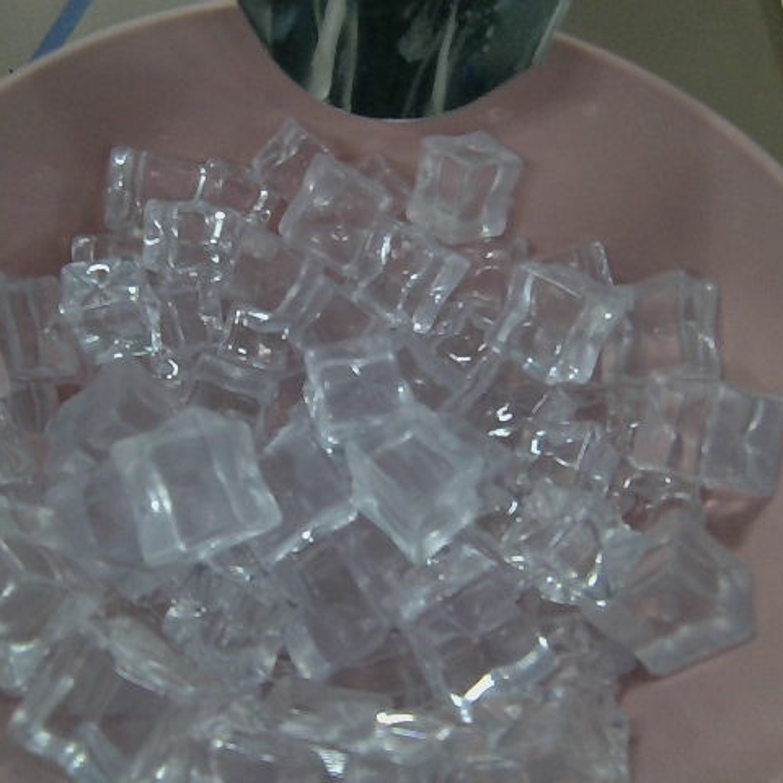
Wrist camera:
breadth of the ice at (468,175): 27 mm.
